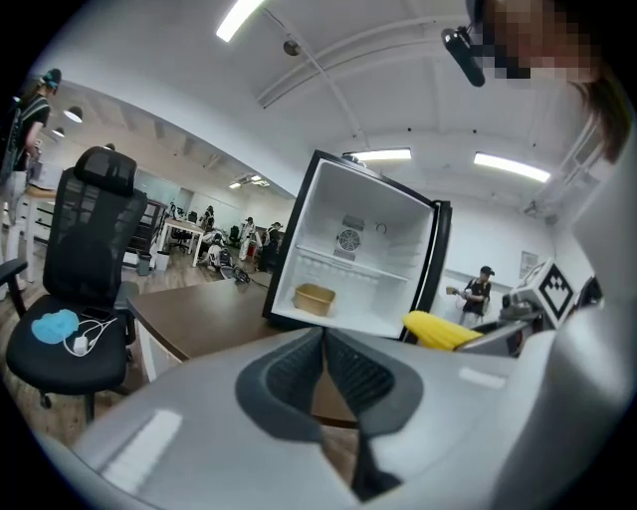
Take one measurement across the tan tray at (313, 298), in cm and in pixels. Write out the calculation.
Real size ~ 10.5 cm
Opposite edges: (294, 293), (330, 304)
Size in the image = sqrt((330 - 294)**2 + (304 - 293)**2) = 38 px
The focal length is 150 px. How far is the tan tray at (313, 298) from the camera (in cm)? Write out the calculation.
Distance = focal length * real size / size in the image = 150 * 10.5 / 38 = 41.4 cm
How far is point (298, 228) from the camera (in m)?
0.36
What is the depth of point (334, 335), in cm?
9.7
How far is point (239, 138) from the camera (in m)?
2.13
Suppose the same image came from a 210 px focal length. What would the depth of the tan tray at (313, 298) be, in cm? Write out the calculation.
Distance = focal length * real size / size in the image = 210 * 10.5 / 38 = 58.0 cm
